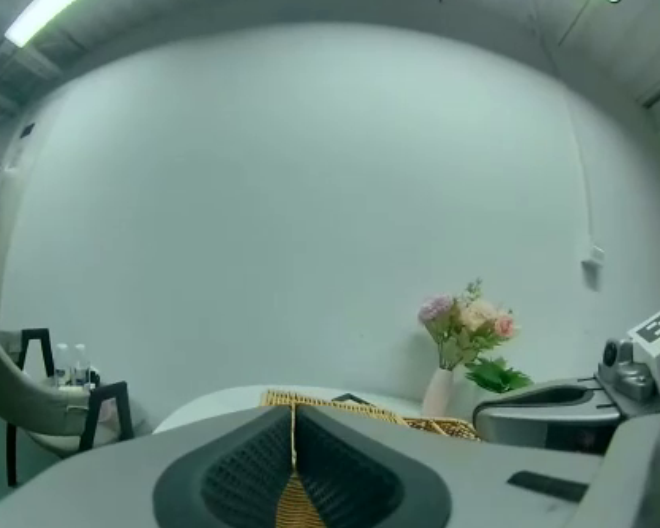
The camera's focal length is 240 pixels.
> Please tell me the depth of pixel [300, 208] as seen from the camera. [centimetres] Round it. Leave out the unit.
75
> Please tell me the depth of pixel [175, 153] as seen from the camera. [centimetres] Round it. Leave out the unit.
82
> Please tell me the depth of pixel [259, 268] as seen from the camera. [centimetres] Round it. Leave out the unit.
72
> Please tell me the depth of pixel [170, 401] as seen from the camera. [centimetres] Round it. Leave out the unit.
64
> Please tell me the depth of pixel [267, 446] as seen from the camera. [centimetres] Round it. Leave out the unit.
8
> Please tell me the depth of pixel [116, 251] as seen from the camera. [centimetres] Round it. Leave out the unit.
76
